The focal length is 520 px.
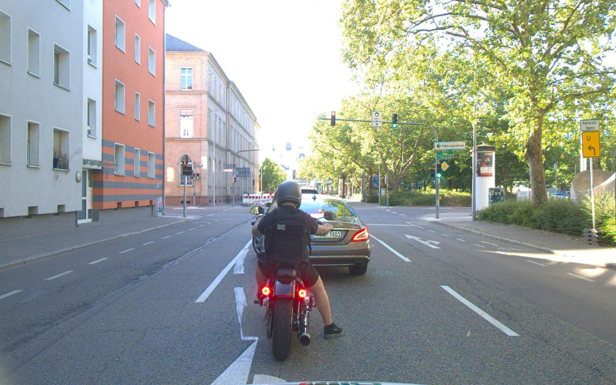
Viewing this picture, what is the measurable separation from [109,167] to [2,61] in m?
7.91

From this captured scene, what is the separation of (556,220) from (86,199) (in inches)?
711

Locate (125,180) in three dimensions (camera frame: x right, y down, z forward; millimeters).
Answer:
(-8863, -421, 24552)

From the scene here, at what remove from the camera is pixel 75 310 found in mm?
6929

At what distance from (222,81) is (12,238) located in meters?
43.6

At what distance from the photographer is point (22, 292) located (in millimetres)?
8209

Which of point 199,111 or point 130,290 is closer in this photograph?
point 130,290

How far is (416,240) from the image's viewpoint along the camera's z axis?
16.7 metres

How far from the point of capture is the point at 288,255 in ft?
16.0

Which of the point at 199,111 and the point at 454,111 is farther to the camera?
the point at 454,111

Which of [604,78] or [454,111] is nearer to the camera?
[604,78]

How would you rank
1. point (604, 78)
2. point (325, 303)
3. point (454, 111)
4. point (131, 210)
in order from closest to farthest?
point (325, 303) < point (604, 78) < point (131, 210) < point (454, 111)

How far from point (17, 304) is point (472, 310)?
6.25 metres

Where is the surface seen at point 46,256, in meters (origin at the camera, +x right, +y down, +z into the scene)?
(-6.33, 1.52, 12.27)

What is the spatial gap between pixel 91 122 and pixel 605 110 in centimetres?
2076

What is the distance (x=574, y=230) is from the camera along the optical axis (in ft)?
56.5

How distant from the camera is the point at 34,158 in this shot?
16.5 meters

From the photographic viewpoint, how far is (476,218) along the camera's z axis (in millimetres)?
26626

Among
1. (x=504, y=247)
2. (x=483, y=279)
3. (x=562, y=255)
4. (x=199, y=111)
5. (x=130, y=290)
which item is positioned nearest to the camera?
(x=130, y=290)

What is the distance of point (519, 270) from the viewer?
34.3 ft

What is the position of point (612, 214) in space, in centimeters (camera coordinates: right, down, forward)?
(863, 70, 1493)

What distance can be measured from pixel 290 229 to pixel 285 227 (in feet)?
0.16

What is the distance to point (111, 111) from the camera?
74.5ft
